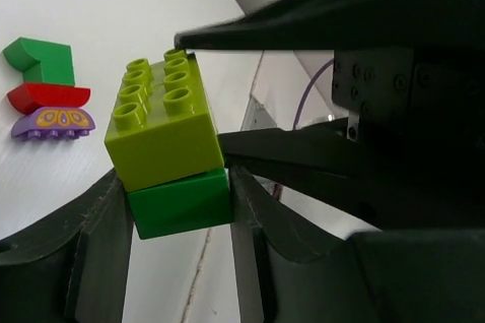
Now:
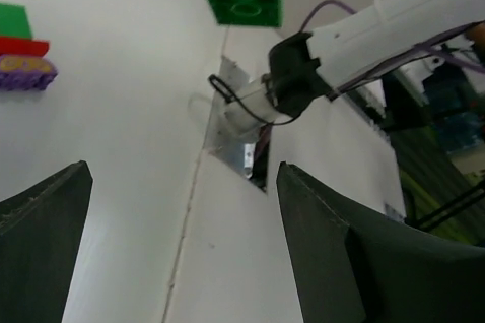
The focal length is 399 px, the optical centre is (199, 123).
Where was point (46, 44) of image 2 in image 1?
[87, 92]
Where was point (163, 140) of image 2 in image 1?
hidden
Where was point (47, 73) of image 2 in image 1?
[84, 128]
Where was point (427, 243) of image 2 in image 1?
on the gripper
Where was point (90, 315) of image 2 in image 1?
out of view
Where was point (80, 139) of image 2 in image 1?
hidden
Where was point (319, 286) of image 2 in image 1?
on the gripper
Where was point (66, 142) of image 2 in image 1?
hidden
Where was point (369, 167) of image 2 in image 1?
hidden
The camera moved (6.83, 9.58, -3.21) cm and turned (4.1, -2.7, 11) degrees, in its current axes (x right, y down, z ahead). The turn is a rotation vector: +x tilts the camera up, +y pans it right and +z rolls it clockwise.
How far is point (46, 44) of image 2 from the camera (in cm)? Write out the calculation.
In image 1: (87, 92)
Lens distortion: small
With the camera's turn undone = (87, 92) rotated by (-4.1, 2.7, -11) degrees = (106, 140)
Parallax in y = 140 - 44 = 96 px
Pixels from centre = 140 - 123 = 17 px
Depth = (focal length · move down - pixels from centre · move ahead) / parallax = (399 · 9.58 - 17 · (-3.21)) / 96 = (3822.42 - (-54.57)) / 96 = 3876.99 / 96 = 40.4 cm
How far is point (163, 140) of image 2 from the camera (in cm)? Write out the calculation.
In image 1: hidden, so can't triangulate
Depth ≈ 49.8 cm
